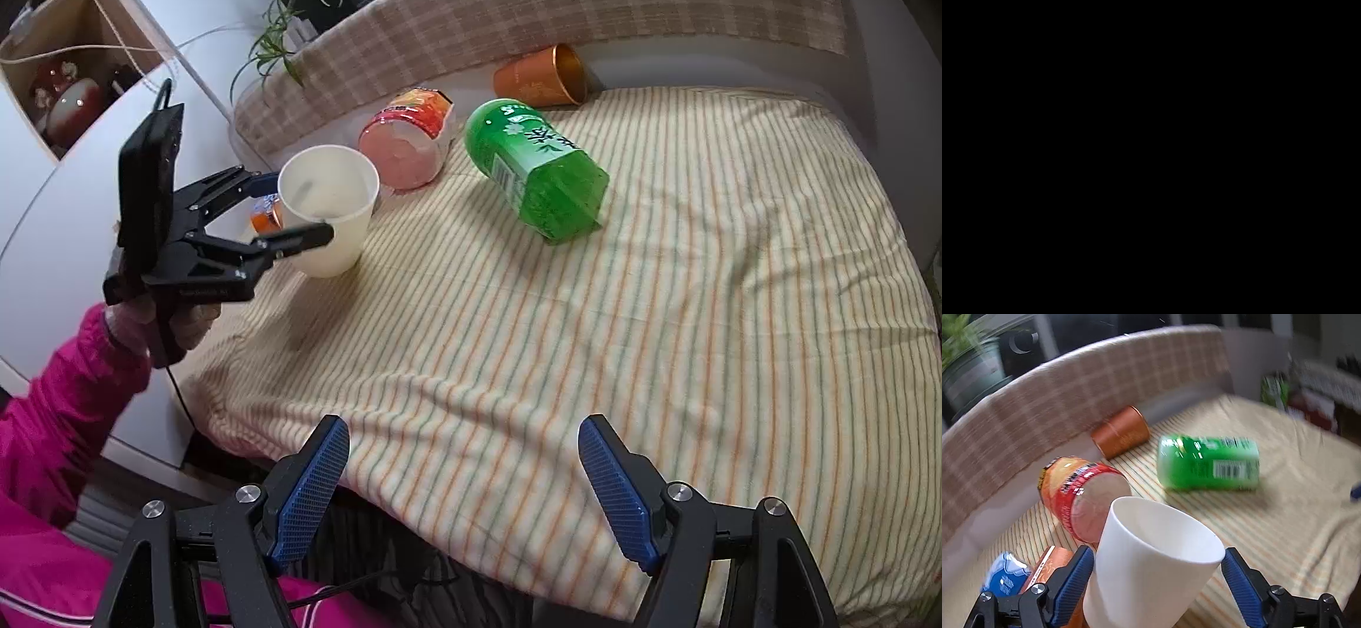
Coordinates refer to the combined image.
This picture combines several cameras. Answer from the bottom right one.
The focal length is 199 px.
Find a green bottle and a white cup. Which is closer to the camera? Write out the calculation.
Green bottle: pixel (1209, 463), depth ≈ 20.5 cm
White cup: pixel (1148, 577), depth ≈ 8.4 cm
Comparison: 8.4 < 20.5
Closer to the camera: white cup
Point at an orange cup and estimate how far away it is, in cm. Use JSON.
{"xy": [1121, 432], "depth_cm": 29.6}
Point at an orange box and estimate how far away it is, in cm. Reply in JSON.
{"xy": [1054, 559], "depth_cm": 15.0}
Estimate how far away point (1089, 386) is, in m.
0.260
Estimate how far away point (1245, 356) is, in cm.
45.9
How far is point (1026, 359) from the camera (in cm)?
62.5
